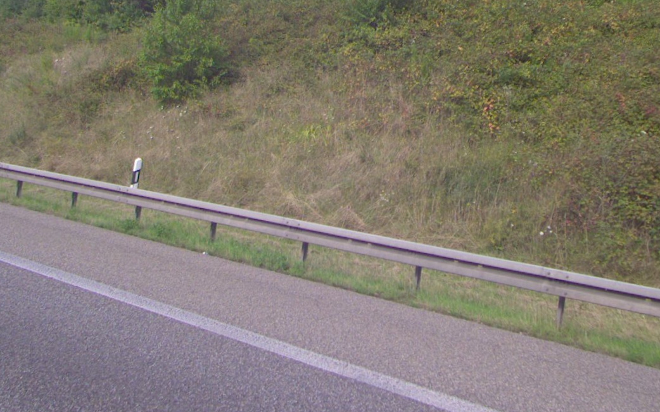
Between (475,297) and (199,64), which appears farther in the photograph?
(199,64)

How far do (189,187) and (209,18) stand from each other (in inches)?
344

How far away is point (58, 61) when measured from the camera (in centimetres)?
2994

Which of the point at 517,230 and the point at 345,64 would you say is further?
the point at 345,64

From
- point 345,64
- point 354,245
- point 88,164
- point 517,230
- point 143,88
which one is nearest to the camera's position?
point 354,245

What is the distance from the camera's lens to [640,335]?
8.93 metres

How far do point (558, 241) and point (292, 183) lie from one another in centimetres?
649

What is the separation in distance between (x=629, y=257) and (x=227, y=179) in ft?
30.9

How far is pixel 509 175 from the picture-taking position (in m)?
13.7

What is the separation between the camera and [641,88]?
14.6 m

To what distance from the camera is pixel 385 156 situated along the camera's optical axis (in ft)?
52.2

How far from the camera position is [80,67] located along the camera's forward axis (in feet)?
94.4

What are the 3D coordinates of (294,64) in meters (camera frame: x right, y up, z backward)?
(-1.25, 4.84, -22.06)

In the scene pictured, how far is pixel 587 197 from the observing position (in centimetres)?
1211

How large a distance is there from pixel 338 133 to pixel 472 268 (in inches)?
382

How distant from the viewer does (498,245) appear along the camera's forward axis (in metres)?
12.0

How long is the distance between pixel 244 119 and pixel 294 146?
3.66 m

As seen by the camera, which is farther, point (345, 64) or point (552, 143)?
point (345, 64)

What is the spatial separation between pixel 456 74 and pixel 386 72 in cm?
238

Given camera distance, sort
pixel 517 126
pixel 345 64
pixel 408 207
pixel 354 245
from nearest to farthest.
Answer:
pixel 354 245 → pixel 408 207 → pixel 517 126 → pixel 345 64

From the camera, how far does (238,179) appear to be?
616 inches

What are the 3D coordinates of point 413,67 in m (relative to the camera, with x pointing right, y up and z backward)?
(2.55, 4.05, -18.74)

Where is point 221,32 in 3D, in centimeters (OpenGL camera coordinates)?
(-453, 700, -2589)
